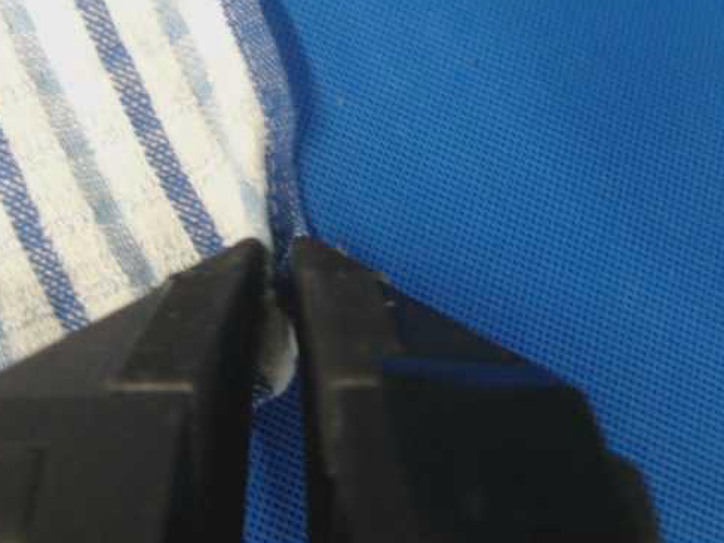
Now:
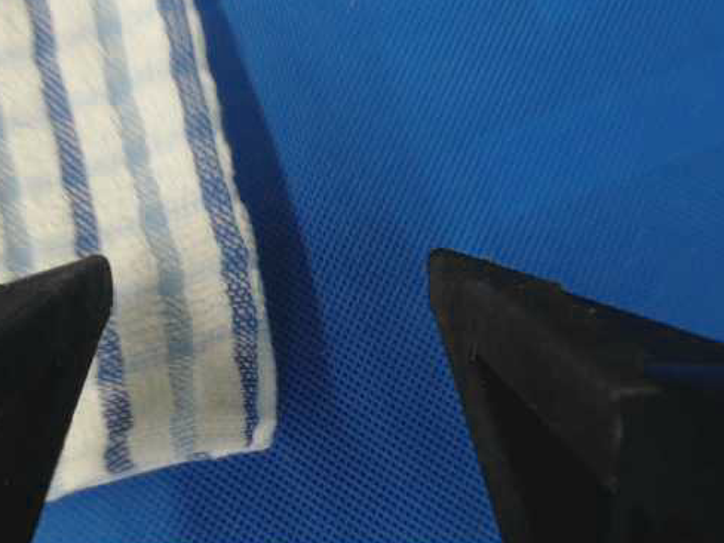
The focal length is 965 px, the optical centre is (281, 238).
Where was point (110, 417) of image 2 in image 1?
out of view
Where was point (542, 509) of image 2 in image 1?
on the gripper
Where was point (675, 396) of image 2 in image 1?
on the gripper
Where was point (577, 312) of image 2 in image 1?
on the gripper
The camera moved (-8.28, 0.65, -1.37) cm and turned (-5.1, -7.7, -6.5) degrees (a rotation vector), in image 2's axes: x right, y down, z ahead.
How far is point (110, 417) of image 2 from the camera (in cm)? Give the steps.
Same point in image 1: out of view, so can't triangulate
Depth by eye ≈ 17.0 cm
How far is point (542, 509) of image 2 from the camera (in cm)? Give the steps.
Same point in image 1: it moves with the camera, so can't triangulate
Depth by eye ≈ 12.1 cm
